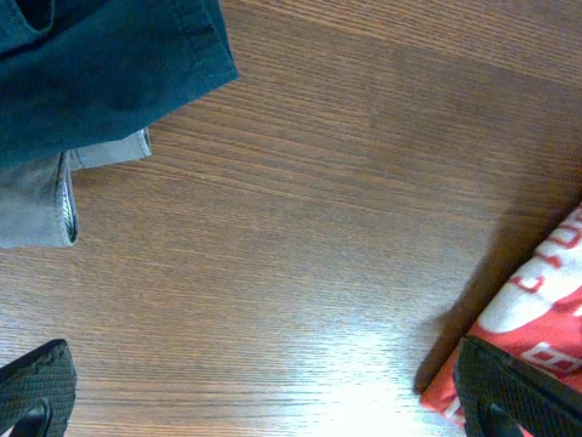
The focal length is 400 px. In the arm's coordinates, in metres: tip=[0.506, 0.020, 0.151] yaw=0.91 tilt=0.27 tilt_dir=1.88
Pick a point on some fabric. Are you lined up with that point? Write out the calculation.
Fabric: pixel (6, 208)
Going straight down, the gripper lands at: (226, 216)
Gap right in the picture ≈ -0.105 m
Gap up in the picture ≈ 0.016 m
Picture right, in the arm's axes = (cos(yaw), sin(yaw)) = (cos(0.91), sin(0.91)) = (0.614, 0.790)
Picture up, in the arm's axes = (-sin(yaw), cos(yaw)) = (-0.790, 0.614)
Move = gap right * picture right + gap up * picture up = -0.105 * (0.614, 0.790) + 0.016 * (-0.790, 0.614) = (-0.077, -0.073) m
New position = tip + move = (0.506, 0.020) + (-0.077, -0.073) = (0.429, -0.053) m
Distance to move = sqrt((-0.077)^2 + (-0.073)^2) = 0.106 m
Lined up (within 0.02 m)? 0.106 >= 0.02, so no
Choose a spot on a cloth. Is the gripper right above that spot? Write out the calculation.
Cloth: pixel (566, 317)
Going straight down, the gripper lands at: (226, 216)
Gap right in the picture ≈ 0.236 m
Gap up in the picture ≈ -0.074 m
Picture right, in the arm's axes = (cos(yaw), sin(yaw)) = (cos(0.91), sin(0.91)) = (0.614, 0.790)
Picture up, in the arm's axes = (-sin(yaw), cos(yaw)) = (-0.790, 0.614)
Move = gap right * picture right + gap up * picture up = 0.236 * (0.614, 0.790) + (-0.074) * (-0.790, 0.614) = (0.203, 0.141) m
New position = tip + move = (0.506, 0.020) + (0.203, 0.141) = (0.709, 0.161) m
Distance to move = sqrt(0.203^2 + 0.141^2) = 0.247 m
Lined up (within 0.02 m)? 0.247 >= 0.02, so no
